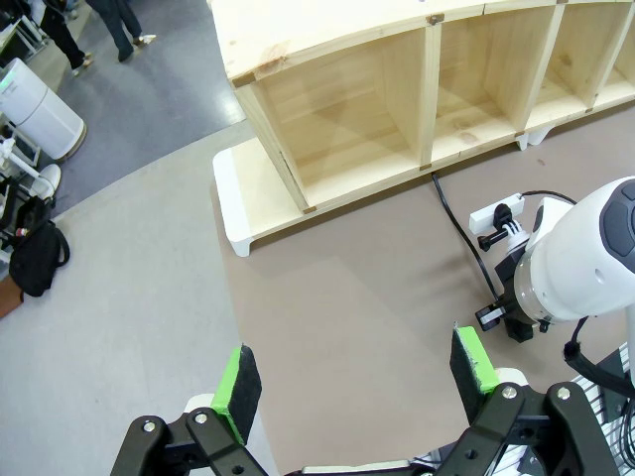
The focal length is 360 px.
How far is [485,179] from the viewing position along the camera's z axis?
56.9 cm

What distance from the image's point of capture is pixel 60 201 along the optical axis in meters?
2.03

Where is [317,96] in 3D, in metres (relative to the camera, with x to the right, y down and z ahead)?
(0.001, -0.248, 0.575)

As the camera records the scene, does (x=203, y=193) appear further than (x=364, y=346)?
Yes

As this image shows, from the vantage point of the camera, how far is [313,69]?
0.52 metres

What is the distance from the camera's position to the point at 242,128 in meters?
1.81

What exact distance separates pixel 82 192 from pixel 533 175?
2.41 metres

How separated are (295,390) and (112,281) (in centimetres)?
151.0

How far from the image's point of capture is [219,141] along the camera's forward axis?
1.82 meters

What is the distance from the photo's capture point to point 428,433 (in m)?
0.45

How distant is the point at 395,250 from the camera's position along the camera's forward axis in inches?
22.01

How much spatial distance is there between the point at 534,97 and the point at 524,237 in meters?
0.25

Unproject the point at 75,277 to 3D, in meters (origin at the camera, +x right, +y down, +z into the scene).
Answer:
(-1.356, 0.190, 1.698)

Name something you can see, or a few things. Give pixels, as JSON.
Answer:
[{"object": "cable", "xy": [465, 233]}]

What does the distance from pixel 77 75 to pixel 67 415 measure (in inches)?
119.06

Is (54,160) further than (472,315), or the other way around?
(54,160)

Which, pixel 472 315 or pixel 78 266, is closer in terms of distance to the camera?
pixel 472 315

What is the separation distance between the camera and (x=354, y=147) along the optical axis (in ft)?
1.84
